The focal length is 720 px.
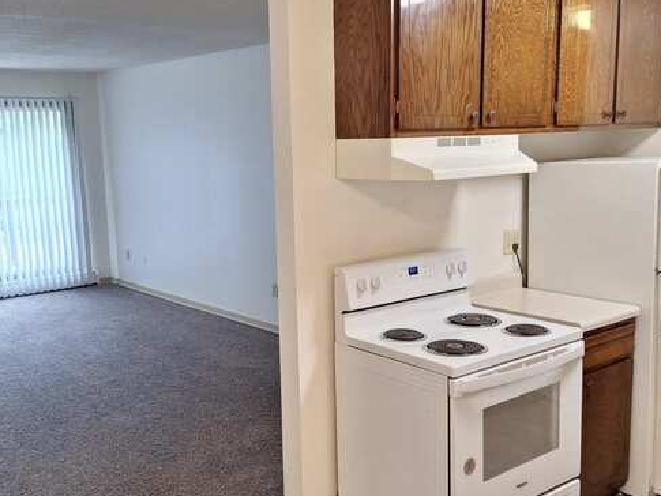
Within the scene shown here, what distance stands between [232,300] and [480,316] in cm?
376

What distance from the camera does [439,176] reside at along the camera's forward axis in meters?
2.44

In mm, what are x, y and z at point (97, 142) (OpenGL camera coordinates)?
(-2617, 1187, -7916)

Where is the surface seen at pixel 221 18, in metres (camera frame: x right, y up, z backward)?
(-0.68, 1.44, -4.46)

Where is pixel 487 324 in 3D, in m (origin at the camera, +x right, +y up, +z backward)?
(0.60, -0.30, -2.79)

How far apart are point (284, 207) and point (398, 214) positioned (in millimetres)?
556

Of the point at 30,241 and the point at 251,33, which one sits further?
the point at 30,241

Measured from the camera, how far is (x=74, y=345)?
5.62 m

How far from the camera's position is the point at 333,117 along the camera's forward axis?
262 centimetres

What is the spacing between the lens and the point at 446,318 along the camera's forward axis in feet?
9.49

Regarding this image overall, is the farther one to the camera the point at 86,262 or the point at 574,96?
the point at 86,262

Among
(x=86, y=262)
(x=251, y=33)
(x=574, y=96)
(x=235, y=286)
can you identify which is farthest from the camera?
(x=86, y=262)

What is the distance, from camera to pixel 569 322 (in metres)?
2.85

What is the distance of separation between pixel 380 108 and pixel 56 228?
19.6 ft

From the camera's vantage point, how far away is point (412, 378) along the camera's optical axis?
239 centimetres

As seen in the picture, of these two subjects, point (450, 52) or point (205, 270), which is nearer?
point (450, 52)

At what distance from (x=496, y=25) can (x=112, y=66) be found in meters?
5.22

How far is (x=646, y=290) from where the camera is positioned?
3072 mm

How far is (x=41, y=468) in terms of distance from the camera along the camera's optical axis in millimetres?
3503

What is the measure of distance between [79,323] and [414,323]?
4.32 m

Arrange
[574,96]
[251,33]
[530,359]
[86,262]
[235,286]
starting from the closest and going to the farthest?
[530,359] → [574,96] → [251,33] → [235,286] → [86,262]

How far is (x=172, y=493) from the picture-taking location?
3.26 m

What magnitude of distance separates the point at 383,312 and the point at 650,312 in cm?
118
